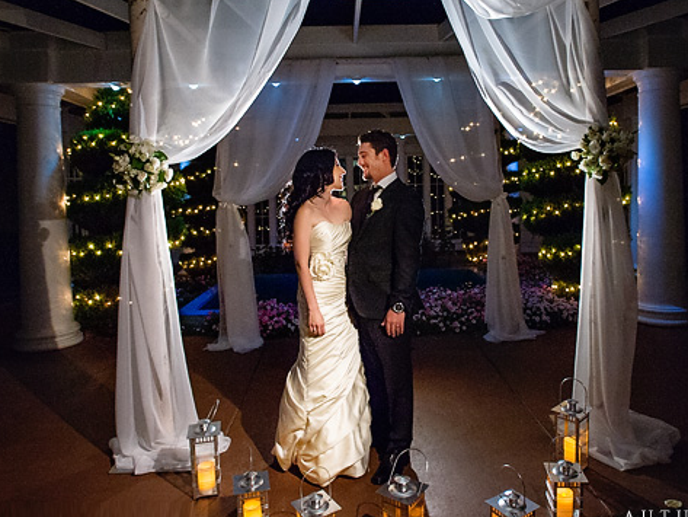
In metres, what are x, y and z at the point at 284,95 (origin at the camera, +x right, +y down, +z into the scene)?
(-0.63, -1.74, 5.64)

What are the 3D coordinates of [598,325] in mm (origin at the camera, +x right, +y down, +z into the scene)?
(1548, 401, 3247)

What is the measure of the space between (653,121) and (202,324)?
5819 millimetres

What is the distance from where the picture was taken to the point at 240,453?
3423mm

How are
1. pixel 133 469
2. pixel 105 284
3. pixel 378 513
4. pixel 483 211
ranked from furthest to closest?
pixel 483 211 → pixel 105 284 → pixel 133 469 → pixel 378 513

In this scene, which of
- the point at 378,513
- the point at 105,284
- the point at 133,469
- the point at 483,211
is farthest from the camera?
the point at 483,211

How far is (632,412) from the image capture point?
3432 millimetres

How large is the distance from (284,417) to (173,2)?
2.45 m

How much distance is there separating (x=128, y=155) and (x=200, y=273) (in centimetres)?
761

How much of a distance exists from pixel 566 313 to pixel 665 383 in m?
2.15

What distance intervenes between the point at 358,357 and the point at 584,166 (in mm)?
1723

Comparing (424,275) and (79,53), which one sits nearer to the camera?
(79,53)

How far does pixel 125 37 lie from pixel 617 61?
17.7ft

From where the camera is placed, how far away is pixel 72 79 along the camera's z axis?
5808 millimetres

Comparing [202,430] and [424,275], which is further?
[424,275]

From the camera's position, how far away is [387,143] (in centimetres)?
292

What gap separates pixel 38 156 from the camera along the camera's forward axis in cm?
589

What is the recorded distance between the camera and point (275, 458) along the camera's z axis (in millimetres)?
3282

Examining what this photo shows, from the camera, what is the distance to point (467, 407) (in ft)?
13.1

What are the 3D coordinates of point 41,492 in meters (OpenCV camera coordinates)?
(-1.64, 1.26, 3.09)

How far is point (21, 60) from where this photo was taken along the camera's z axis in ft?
18.6

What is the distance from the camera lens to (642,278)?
20.1 ft

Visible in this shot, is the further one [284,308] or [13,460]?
[284,308]
